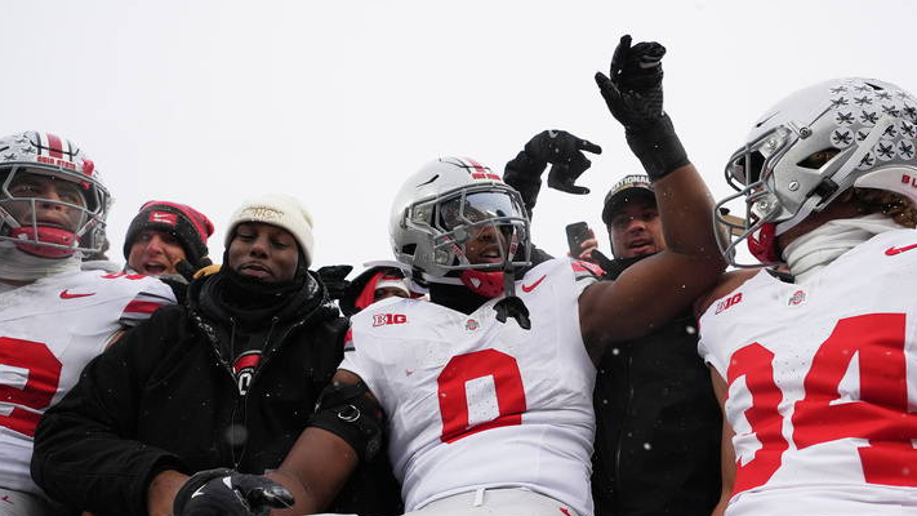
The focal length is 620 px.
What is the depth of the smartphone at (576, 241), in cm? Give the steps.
Edges: (577, 222), (577, 258)
Real size across the line of sight ≈ 11.5 cm
Size in pixels = 258 − 222 = 36 px
Distance from the camera = focal length × real size ÷ size in pixels = 620 × 11.5 ÷ 36 = 198.1 cm
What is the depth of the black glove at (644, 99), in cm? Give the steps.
Edges: (625, 35), (655, 180)
Real size across the line of sight ≈ 26.7 cm
Size in pixels = √((655 − 625)² + (180 − 35)²) = 148 px
Distance from the camera = focal length × real size ÷ size in pixels = 620 × 26.7 ÷ 148 = 111.9 cm
